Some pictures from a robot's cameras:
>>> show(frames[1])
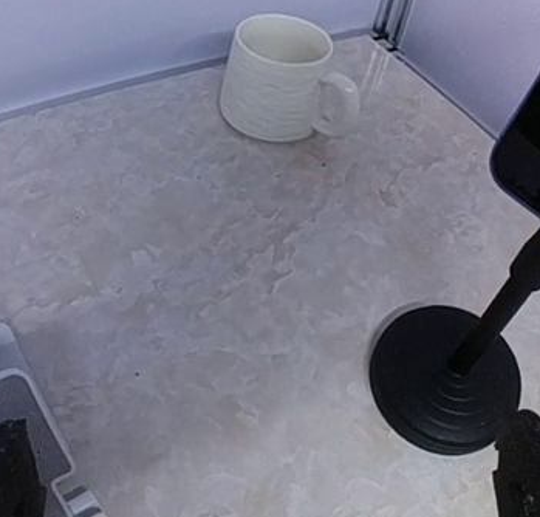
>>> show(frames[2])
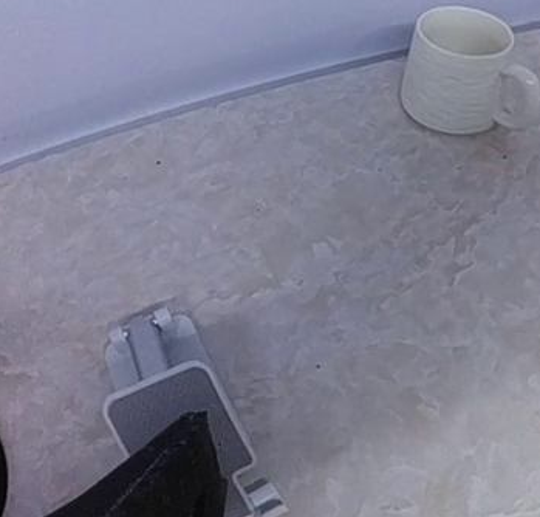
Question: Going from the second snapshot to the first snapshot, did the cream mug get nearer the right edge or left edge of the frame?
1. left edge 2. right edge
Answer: 1

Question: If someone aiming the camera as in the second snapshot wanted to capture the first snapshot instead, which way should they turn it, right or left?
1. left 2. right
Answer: 2

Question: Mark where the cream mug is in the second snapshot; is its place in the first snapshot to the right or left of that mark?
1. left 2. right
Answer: 1

